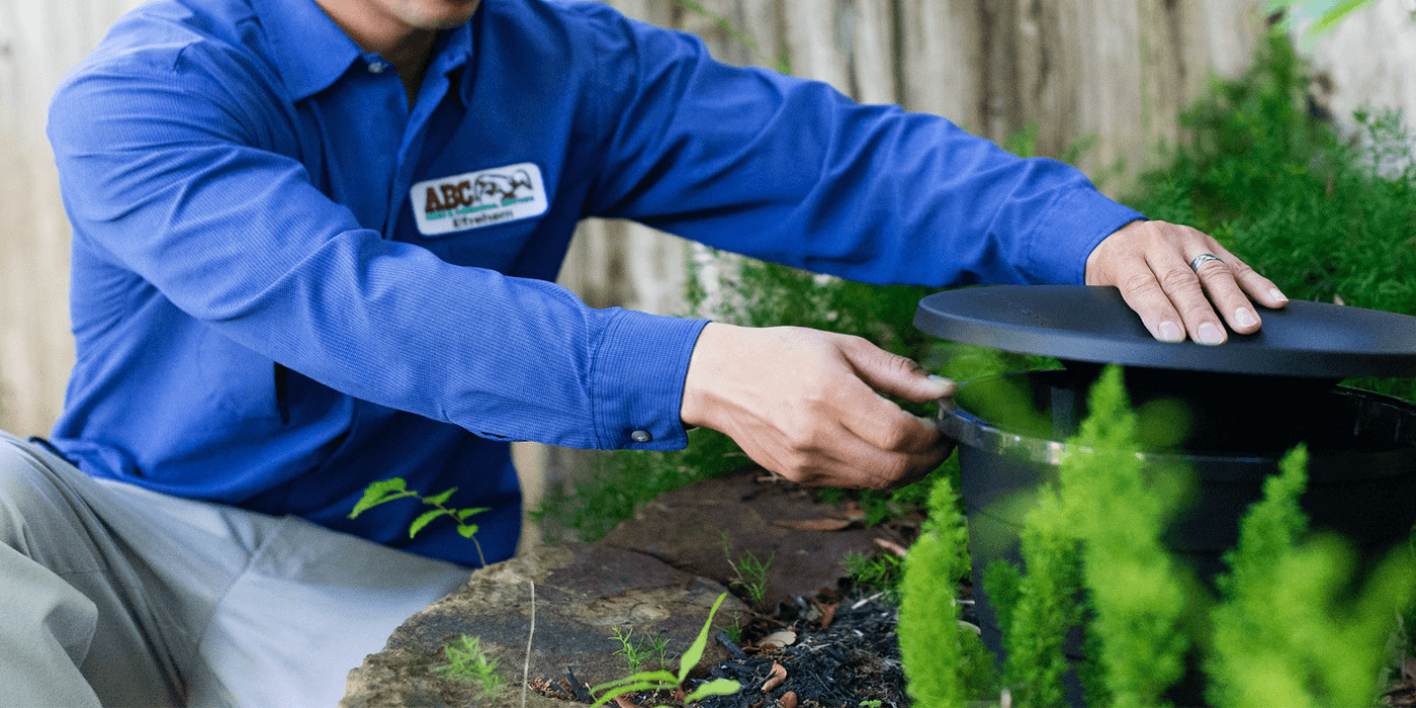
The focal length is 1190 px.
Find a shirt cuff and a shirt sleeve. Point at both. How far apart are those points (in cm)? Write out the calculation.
Shirt cuff: pixel (641, 381), depth ≈ 79.8 cm
Shirt sleeve: pixel (328, 272), depth ≈ 82.2 cm
Offset in the image plane ≈ 23.2 cm
Depth offset = 82.2 - 79.8 = 2.4 cm
Straight-line distance = √(offset in the image plane² + depth offset²) = √(23.2² + 2.4²) = 23.3 cm
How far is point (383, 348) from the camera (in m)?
0.813
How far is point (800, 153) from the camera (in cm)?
121.2
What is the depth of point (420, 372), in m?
0.817
